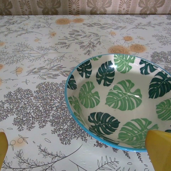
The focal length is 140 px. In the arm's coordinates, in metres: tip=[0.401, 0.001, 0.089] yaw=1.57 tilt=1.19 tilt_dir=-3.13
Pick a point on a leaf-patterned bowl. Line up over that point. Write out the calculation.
Leaf-patterned bowl: pixel (127, 103)
Spot straight below the gripper: (78, 165)
Error right in the image ≈ 0.067 m
Error up in the image ≈ 0.068 m
Image right, in the arm's axes = (cos(yaw), sin(yaw)) = (cos(1.57), sin(1.57)) = (0.001, 1.000)
Image up, in the arm's axes = (-sin(yaw), cos(yaw)) = (-1.000, 0.001)
Move = error right · image right + error up · image up = 0.067 · (0.001, 1.000) + 0.068 · (-1.000, 0.001) = (-0.068, 0.067) m
Target = tip + move = (0.401, 0.001) + (-0.068, 0.067) = (0.333, 0.068) m
Length of the move = √((-0.068)² + 0.067²) = 0.095 m
Lined up before the move (within 0.02 m)? 0.095 ≥ 0.02, so no
